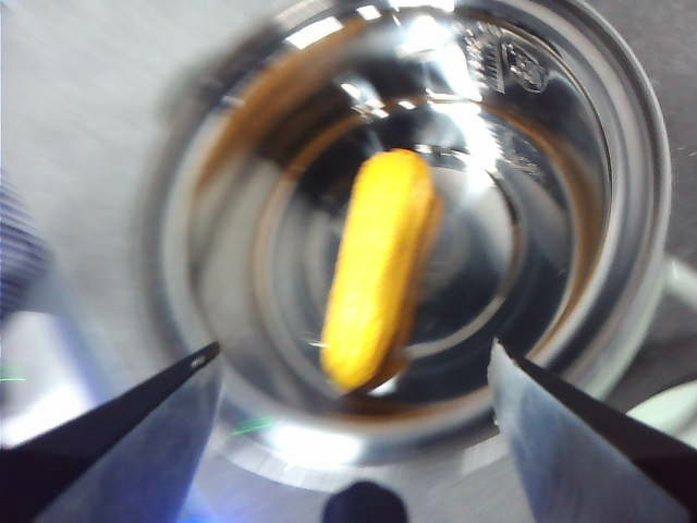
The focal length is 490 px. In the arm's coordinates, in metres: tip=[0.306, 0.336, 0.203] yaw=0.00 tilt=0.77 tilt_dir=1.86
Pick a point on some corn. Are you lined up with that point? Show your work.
Corn: pixel (383, 245)
Spot straight below the gripper: (436, 406)
Error right in the image ≈ -0.010 m
Error up in the image ≈ 0.068 m
Image right, in the arm's axes = (cos(yaw), sin(yaw)) = (cos(0.00), sin(0.00)) = (1.000, 0.000)
Image up, in the arm's axes = (-sin(yaw), cos(yaw)) = (0.000, 1.000)
Move = error right * image right + error up * image up = -0.010 * (1.000, 0.000) + 0.068 * (0.000, 1.000) = (-0.010, 0.068) m
Target = tip + move = (0.306, 0.336) + (-0.010, 0.068) = (0.296, 0.404) m
Length of the move = sqrt((-0.010)^2 + 0.068^2) = 0.069 m
Lined up (within 0.02 m)? 0.069 >= 0.02, so no
